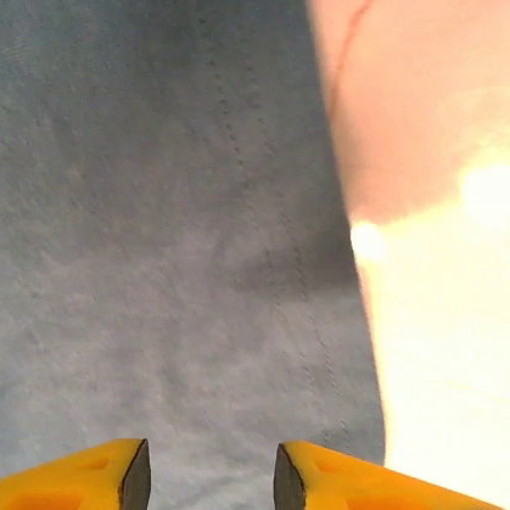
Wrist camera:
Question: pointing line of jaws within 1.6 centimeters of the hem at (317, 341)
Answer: no

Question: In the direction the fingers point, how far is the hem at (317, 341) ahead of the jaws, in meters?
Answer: approximately 0.039 meters

